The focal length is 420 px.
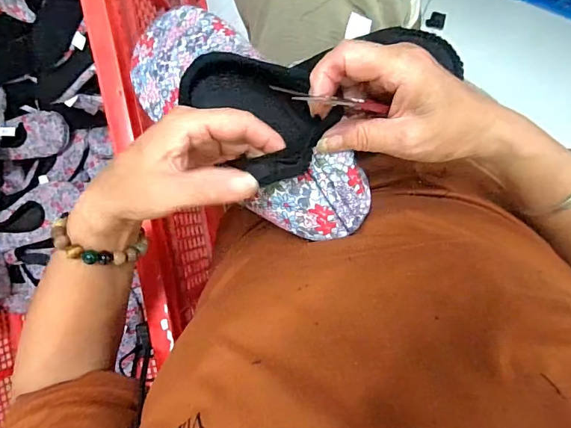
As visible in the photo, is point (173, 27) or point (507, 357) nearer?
point (507, 357)

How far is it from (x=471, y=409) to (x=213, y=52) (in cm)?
30.1

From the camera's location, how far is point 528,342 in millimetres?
205

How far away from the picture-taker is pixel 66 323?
296 millimetres

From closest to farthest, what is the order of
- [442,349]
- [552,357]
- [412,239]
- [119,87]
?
[552,357] → [442,349] → [412,239] → [119,87]

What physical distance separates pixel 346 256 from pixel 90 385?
8.51 inches

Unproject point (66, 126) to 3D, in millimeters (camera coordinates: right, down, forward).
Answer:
(-454, -181, 854)

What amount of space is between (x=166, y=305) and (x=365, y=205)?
0.228 meters

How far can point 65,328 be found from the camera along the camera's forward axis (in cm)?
29.8

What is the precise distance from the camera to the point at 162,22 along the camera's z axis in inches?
14.92

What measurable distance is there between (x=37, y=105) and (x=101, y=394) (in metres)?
0.836

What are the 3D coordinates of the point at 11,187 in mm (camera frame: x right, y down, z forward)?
(-608, -59, 909)

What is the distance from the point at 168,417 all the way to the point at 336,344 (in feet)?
0.328

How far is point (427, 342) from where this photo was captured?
223mm

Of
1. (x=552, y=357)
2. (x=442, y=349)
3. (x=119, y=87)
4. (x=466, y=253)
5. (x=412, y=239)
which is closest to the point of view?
(x=552, y=357)

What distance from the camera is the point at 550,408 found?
0.193 m

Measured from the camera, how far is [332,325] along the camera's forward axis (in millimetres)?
233

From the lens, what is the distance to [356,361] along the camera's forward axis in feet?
0.724

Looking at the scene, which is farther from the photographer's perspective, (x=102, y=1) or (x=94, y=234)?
(x=102, y=1)

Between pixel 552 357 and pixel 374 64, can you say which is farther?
pixel 374 64

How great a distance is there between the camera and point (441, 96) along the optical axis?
245mm

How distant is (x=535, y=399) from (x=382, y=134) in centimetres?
15.6

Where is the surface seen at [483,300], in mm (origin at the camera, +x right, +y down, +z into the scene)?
(102, 45, 222)
